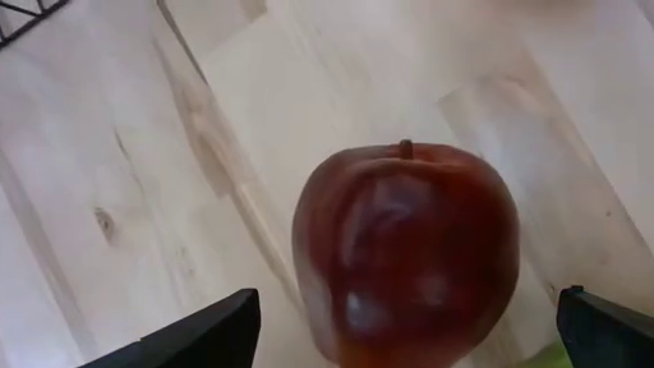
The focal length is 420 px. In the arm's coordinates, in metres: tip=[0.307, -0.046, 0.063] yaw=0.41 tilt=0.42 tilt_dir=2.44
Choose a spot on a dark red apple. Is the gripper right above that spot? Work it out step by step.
Dark red apple: at (406, 243)
Spot straight below the gripper: (414, 304)
Error right in the image ≈ -0.002 m
Error up in the image ≈ 0.016 m
Image right, in the arm's axes = (cos(yaw), sin(yaw)) = (cos(0.41), sin(0.41)) = (0.917, 0.399)
Image up, in the arm's axes = (-sin(yaw), cos(yaw)) = (-0.399, 0.917)
Move = error right × image right + error up × image up = -0.002 × (0.917, 0.399) + 0.016 × (-0.399, 0.917) = (-0.008, 0.014) m
Target = tip + move = (0.307, -0.046) + (-0.008, 0.014) = (0.299, -0.032) m
Distance to move = √((-0.008)² + 0.014²) = 0.016 m
Lined up (within 0.02 m)? 0.016 < 0.02, so yes
